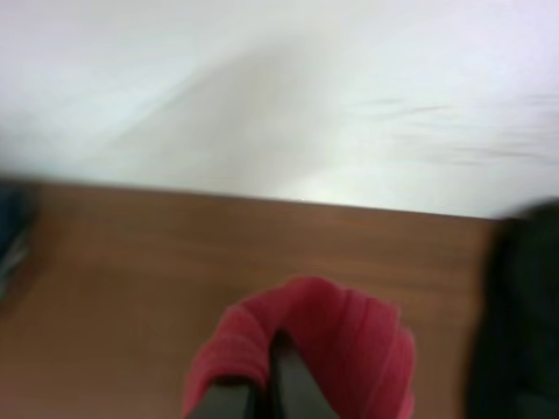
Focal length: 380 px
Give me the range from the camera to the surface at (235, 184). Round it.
59 cm
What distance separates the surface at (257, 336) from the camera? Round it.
8 cm
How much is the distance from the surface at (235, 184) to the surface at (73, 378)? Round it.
36 cm
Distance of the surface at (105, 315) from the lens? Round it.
55 cm
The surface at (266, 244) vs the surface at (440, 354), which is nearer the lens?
the surface at (440, 354)
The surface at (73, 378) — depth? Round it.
50 cm
